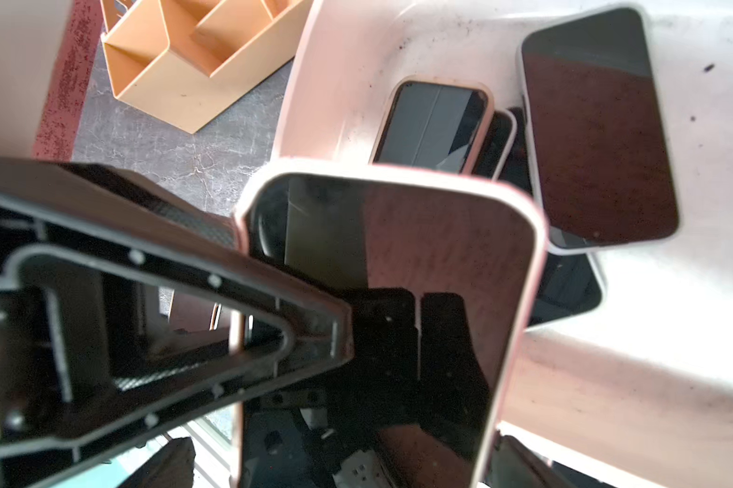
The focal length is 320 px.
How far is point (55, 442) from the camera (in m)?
0.07
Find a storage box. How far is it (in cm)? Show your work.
Location: (189, 53)
Edges: (107, 66), (280, 66)
Apparent size = 280 - 107 = 173 px
Actual size: about 17.4 cm
Distance from the camera = focal length * actual size / apparent size = 320 * 17.4 / 173 = 32.2 cm
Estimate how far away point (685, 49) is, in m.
0.20
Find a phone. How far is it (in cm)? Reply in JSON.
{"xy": [598, 151], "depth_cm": 20.7}
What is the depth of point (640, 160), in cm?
20.0
